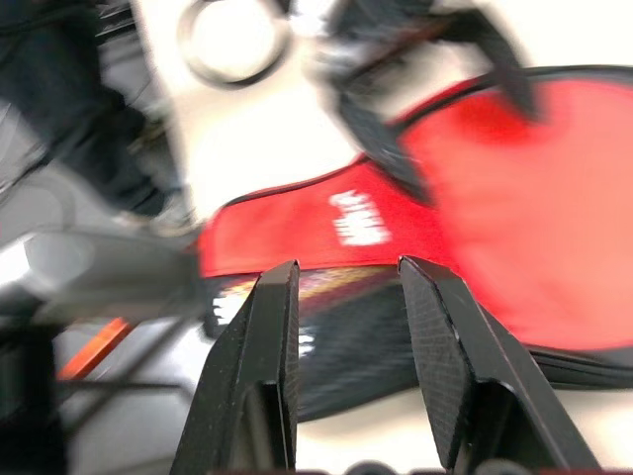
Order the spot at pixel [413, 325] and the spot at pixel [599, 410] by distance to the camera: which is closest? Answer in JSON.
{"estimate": "spot at pixel [413, 325]"}
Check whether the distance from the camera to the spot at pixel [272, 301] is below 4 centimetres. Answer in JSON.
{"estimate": false}
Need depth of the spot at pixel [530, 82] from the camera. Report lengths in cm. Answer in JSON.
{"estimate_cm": 19.2}
